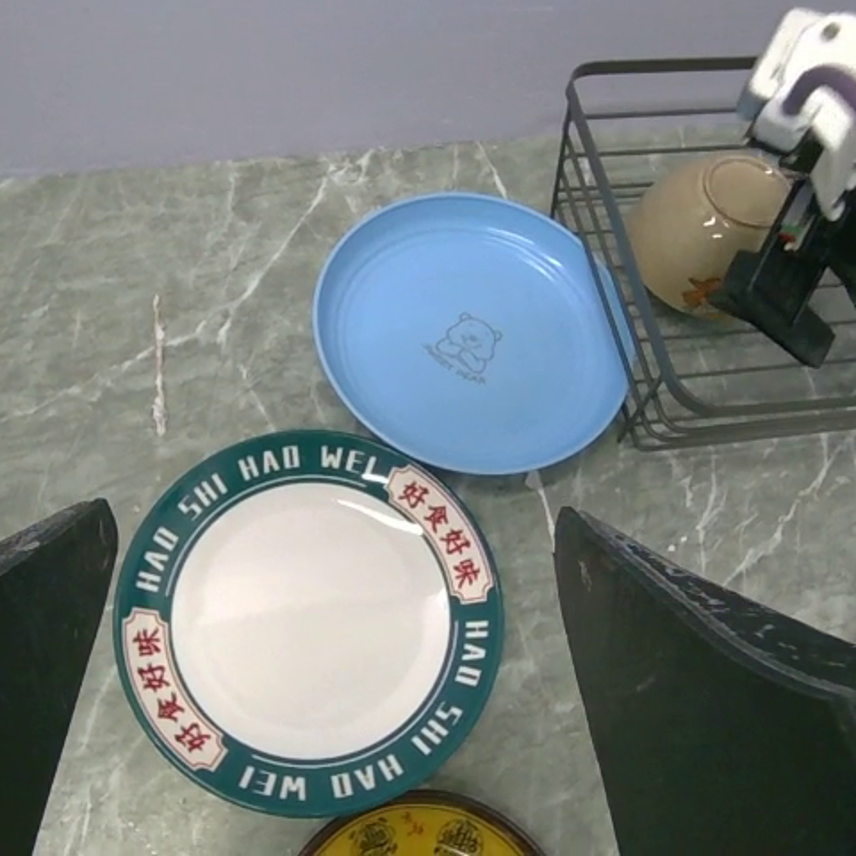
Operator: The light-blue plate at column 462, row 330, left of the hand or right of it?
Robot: Aligning the TCP with the light-blue plate at column 462, row 330 requires a shift to the right.
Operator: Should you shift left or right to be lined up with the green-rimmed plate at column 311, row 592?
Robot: To line up with the green-rimmed plate at column 311, row 592, the gripper must shift left.
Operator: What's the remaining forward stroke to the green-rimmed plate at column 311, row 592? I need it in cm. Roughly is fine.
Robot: The approach-axis offset between the TCP and the green-rimmed plate at column 311, row 592 is 12 cm.
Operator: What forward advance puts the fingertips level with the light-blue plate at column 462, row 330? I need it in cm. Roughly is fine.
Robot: Counting only the direction the gripper points, the light-blue plate at column 462, row 330 is ahead of the jaw tips by 28 cm.
